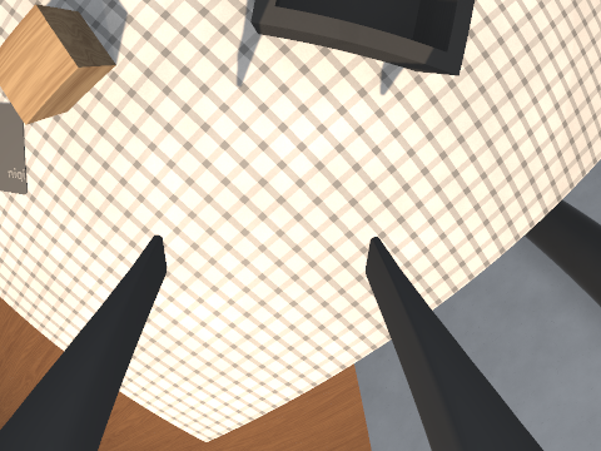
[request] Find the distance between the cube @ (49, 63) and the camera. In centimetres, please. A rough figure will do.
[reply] 11
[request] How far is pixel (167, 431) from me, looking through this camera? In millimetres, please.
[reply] 1507
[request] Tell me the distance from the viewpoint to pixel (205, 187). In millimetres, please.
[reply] 173
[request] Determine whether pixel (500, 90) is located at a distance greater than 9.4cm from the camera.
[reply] yes
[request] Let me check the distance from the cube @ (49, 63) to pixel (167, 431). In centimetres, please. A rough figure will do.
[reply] 186
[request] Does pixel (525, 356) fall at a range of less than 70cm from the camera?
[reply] yes
